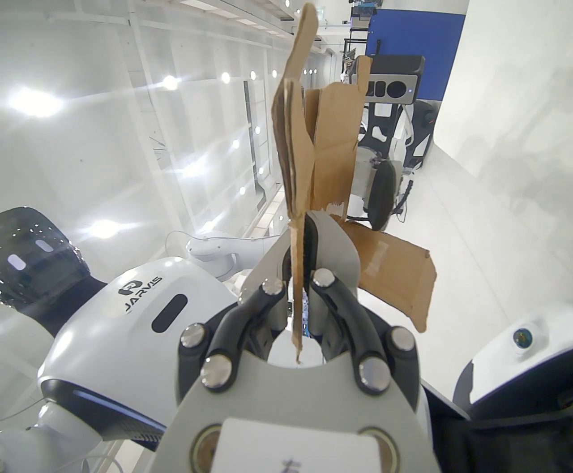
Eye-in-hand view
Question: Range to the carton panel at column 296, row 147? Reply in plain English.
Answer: Seen from the camera, the carton panel at column 296, row 147 lies at a depth of 8.6 centimeters.

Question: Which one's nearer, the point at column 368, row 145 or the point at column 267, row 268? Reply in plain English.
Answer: Between the point at column 368, row 145 and the point at column 267, row 268, the lens is nearest to the point at column 267, row 268.

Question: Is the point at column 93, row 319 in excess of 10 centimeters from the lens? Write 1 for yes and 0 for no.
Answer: 1

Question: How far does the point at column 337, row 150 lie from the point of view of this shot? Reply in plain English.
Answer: The distance from the camera to the point at column 337, row 150 is 13.6 centimeters.

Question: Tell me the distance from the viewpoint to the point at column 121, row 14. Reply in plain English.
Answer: The camera's distance to the point at column 121, row 14 comes out to 279.0 centimeters.

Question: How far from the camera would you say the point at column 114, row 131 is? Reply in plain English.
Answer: Seen from the camera, the point at column 114, row 131 lies at a depth of 298.9 centimeters.

